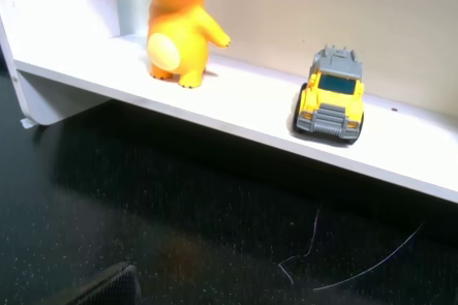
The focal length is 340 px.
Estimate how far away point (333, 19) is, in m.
0.42
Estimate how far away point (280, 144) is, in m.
0.32
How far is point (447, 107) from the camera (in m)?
0.43
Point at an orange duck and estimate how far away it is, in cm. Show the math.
Location: (183, 38)
Endpoints: (147, 44), (230, 44)
Size in the image = 230 − 147 = 83 px
Real size ≈ 8.7 cm
Depth = focal length × real size ÷ size in the image = 340 × 8.7 ÷ 83 = 35.6 cm
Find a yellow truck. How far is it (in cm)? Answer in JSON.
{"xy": [332, 95], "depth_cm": 29.1}
